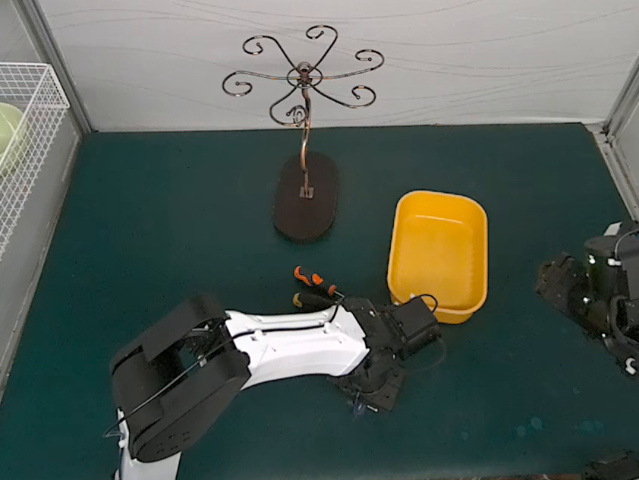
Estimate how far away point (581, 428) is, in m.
0.834
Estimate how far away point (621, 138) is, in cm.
126.1
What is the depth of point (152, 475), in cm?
55.3
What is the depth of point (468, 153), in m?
1.201
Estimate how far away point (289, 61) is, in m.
0.897
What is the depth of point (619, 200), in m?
1.123
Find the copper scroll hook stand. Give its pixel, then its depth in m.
(292, 108), 0.798 m
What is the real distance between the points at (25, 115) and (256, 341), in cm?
44.3
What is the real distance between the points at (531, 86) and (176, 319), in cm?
96.4
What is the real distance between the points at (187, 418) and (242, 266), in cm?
53.5
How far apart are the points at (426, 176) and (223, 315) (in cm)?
72.6
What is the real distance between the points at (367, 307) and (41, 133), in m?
0.492
